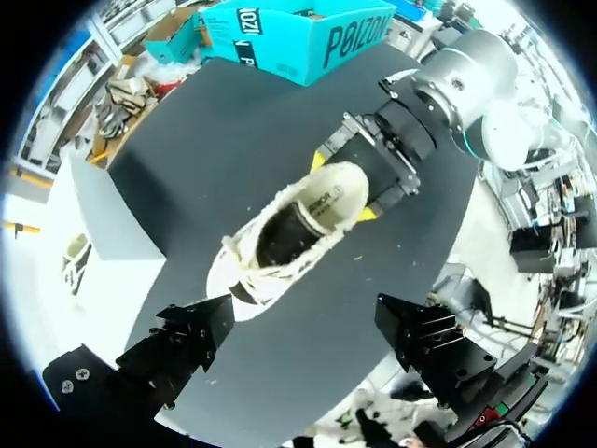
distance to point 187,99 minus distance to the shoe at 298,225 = 0.10 m.
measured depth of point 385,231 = 0.28 m.
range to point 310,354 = 0.26 m.
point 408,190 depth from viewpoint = 0.22 m.
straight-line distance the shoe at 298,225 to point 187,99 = 0.39 m.
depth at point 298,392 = 0.25 m.
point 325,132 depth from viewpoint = 0.30 m.
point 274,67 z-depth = 0.29 m.
